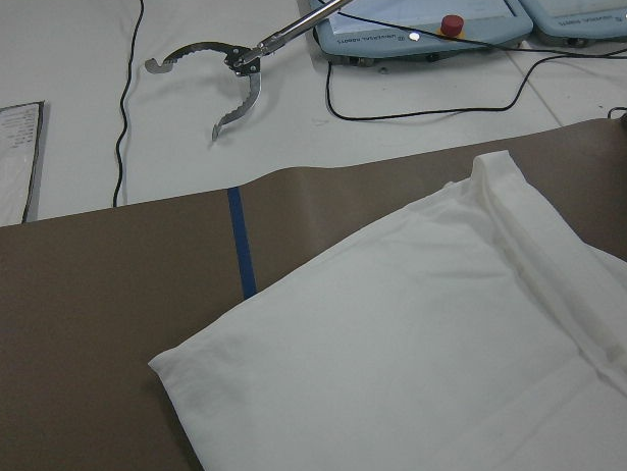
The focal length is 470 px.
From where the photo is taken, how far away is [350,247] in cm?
36.4

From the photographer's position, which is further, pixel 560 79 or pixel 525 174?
pixel 560 79

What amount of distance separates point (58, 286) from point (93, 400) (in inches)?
3.77

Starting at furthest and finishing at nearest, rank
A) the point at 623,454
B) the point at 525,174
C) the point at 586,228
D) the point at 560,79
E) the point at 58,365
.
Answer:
the point at 560,79 → the point at 525,174 → the point at 586,228 → the point at 58,365 → the point at 623,454

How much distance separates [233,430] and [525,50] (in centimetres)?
64.7

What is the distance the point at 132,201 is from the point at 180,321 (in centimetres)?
24.7

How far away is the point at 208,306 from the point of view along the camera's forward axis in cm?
34.1

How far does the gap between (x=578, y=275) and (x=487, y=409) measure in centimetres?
11.5

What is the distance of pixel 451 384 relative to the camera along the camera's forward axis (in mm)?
306

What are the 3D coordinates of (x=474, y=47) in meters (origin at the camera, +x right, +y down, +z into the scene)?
(0.218, -0.254, 0.645)

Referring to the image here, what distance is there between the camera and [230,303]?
1.124 feet

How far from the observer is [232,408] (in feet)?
0.982

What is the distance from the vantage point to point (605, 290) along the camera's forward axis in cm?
32.9

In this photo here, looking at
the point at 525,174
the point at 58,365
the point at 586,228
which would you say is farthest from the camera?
the point at 525,174

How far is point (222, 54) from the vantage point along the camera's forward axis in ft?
2.237

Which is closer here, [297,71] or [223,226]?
[223,226]

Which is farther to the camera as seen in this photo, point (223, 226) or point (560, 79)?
point (560, 79)

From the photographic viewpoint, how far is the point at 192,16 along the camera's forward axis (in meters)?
0.739

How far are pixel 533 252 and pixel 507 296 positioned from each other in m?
0.036

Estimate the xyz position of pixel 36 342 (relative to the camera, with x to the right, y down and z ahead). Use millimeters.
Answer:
(-193, 74, 327)

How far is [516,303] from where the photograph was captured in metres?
0.341

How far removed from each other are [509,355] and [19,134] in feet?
1.990

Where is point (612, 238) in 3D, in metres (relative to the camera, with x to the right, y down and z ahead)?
(0.234, 0.002, 0.373)
